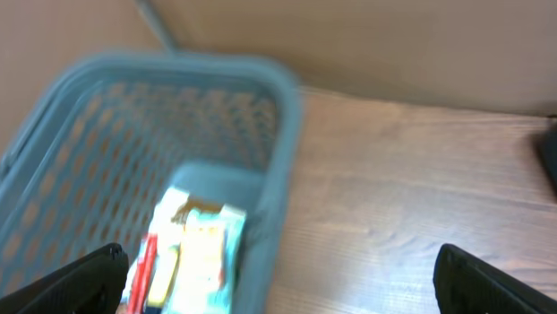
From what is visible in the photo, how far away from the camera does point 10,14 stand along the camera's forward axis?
1.215 ft

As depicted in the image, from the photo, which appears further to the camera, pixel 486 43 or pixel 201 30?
pixel 201 30

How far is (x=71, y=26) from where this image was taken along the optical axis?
0.443 metres

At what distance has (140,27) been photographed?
56.5 centimetres

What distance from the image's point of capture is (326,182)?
52.5 cm

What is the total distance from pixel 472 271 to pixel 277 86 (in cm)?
22.4

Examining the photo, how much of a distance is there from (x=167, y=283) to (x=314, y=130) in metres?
0.366

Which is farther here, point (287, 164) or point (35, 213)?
point (35, 213)

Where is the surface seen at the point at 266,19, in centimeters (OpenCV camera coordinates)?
(-2.1, -23.8, 50.2)

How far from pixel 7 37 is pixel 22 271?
0.295 meters

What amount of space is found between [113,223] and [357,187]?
0.397 meters

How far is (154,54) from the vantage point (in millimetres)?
322

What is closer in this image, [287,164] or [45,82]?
[287,164]

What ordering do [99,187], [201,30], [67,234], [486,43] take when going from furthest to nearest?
1. [201,30]
2. [486,43]
3. [99,187]
4. [67,234]

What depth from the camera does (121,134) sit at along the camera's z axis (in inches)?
16.16

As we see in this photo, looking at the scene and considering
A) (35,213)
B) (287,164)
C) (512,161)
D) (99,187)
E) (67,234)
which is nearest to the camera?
(287,164)

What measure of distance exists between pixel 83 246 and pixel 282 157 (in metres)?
0.324

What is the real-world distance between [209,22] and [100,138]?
0.994ft

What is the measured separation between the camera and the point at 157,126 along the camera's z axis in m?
0.438

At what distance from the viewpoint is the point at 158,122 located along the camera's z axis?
1.407ft

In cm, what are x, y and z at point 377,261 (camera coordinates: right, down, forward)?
(15.6, 16.5, 45.8)

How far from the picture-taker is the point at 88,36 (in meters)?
0.472

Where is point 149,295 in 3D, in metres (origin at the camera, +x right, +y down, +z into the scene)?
(-0.189, 0.202, 0.419)
